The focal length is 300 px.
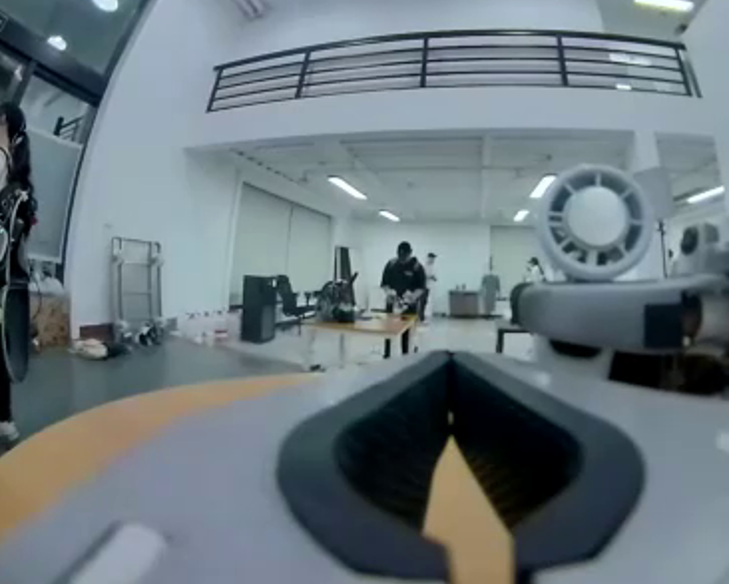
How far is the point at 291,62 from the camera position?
8.521 feet

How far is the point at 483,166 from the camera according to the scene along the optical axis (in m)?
2.922

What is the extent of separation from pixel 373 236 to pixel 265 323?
2.170 metres

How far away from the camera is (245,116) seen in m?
2.622

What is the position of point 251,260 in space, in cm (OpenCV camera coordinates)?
(-156.1, -39.4, 419.2)

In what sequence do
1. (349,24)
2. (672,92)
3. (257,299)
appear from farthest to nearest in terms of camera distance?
(257,299) → (349,24) → (672,92)

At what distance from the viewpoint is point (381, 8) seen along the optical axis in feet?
7.300

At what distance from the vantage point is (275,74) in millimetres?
2675

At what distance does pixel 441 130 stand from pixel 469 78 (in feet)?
2.145

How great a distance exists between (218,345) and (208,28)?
11.396 ft

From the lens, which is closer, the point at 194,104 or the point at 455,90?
the point at 455,90

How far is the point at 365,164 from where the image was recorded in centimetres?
356.2

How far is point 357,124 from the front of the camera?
7.246ft

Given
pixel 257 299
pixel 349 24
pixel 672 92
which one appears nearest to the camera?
pixel 672 92

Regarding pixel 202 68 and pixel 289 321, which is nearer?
pixel 202 68

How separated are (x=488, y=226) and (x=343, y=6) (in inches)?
145.37

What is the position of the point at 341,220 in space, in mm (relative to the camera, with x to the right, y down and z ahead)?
(-412, -1198, 5068)

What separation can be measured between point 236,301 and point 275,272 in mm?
888

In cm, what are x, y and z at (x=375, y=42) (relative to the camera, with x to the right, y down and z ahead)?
(-0.3, -231.4, 222.0)

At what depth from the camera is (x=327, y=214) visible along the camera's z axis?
5.459 metres

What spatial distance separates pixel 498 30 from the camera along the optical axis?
176.1cm

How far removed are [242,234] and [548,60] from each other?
4056mm

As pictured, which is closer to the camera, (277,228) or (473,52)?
(473,52)
